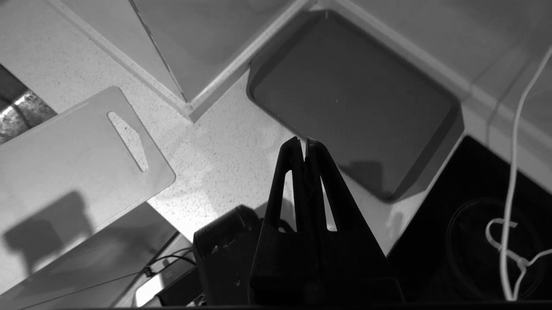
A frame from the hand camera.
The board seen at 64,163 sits fifty-three centimetres from the camera.
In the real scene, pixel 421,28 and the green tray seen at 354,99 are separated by eighteen centimetres, point to point.
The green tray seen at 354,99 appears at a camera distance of fifty-six centimetres.
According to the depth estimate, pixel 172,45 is thirty-eight centimetres from the camera.
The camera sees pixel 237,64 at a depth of fifty-eight centimetres.
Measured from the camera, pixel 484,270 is forty-eight centimetres away.
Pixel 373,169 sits fifty-three centimetres from the camera.
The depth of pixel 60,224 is fifty centimetres.
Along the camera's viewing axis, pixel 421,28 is fifty-two centimetres out.
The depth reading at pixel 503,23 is forty-two centimetres.
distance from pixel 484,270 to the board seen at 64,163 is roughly eighty centimetres
